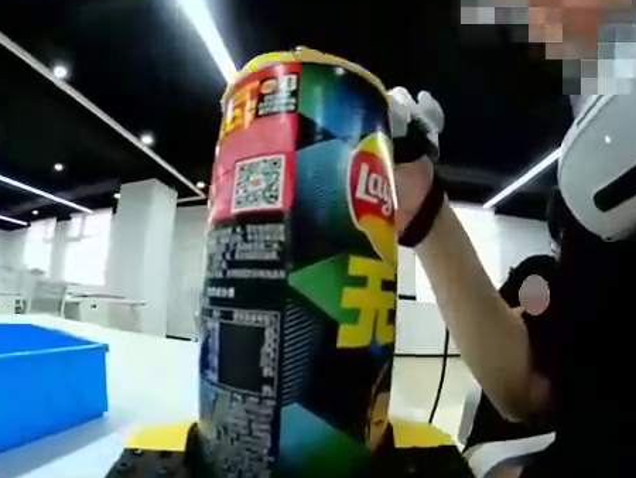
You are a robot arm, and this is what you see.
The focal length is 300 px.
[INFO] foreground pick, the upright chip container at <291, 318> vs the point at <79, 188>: upright chip container at <291, 318>
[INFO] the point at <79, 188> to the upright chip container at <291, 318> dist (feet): 19.6
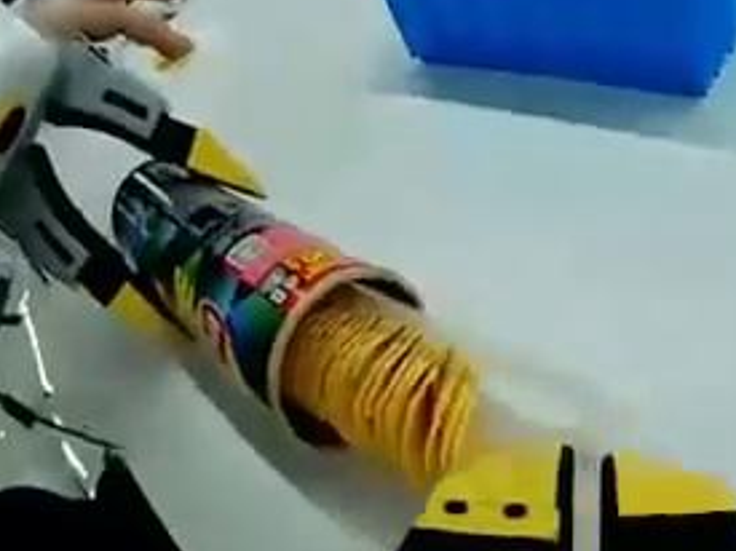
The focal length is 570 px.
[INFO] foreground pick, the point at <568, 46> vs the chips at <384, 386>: chips at <384, 386>
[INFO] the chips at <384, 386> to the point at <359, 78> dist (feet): 1.0
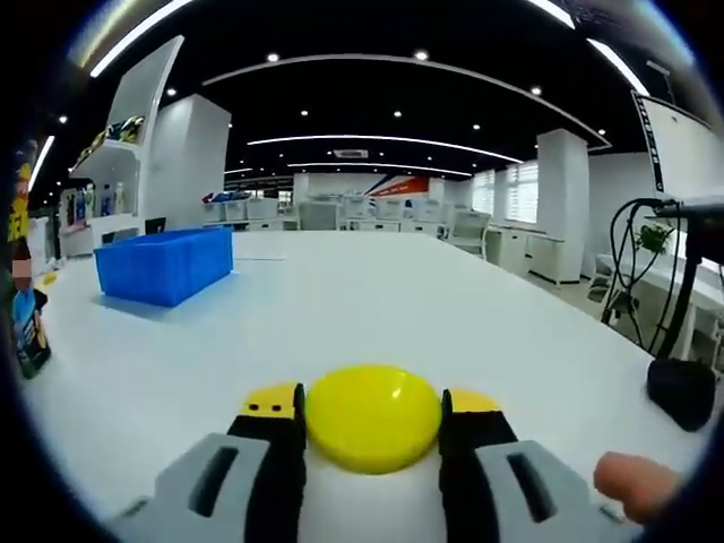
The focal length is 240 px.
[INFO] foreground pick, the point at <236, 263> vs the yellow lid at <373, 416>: yellow lid at <373, 416>
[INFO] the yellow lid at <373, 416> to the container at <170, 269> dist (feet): 0.8
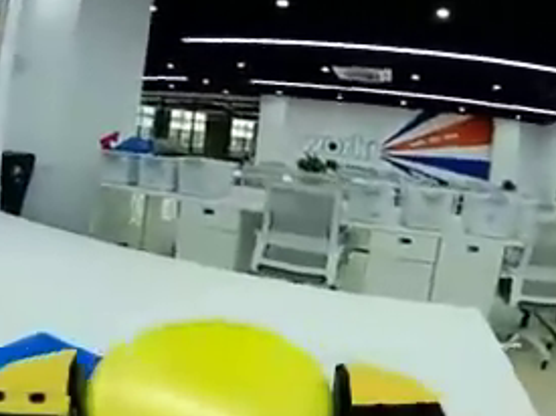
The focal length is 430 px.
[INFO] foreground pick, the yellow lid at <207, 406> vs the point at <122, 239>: yellow lid at <207, 406>
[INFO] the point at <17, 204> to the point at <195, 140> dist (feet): 9.9
